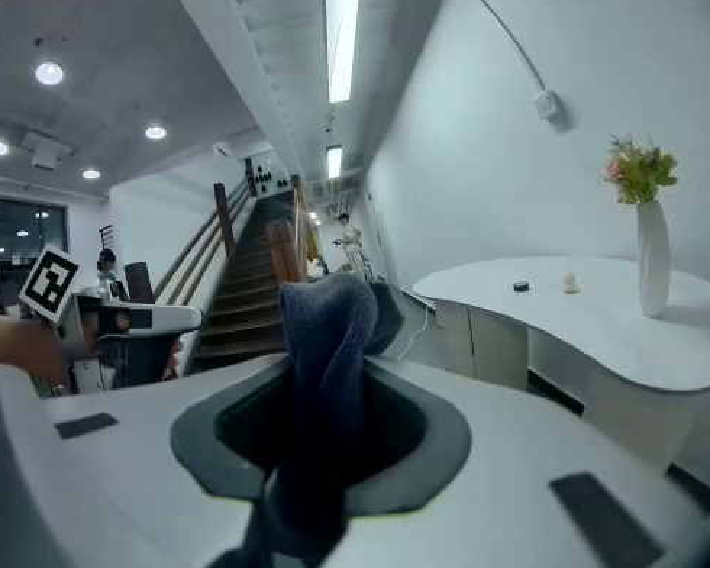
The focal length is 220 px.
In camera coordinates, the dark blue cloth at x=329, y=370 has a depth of 0.09 m.
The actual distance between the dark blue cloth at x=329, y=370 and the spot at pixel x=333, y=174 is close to 3.77 m.
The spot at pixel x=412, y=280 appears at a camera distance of 2.95 m.
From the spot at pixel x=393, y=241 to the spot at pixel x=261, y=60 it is 2.77 m.
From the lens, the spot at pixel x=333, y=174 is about 3.35 m away.
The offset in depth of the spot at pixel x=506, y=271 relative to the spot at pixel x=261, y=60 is -0.21 m.
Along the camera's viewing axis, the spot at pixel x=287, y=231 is 1.39 m out.
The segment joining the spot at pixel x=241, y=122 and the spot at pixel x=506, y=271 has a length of 5.98 m.
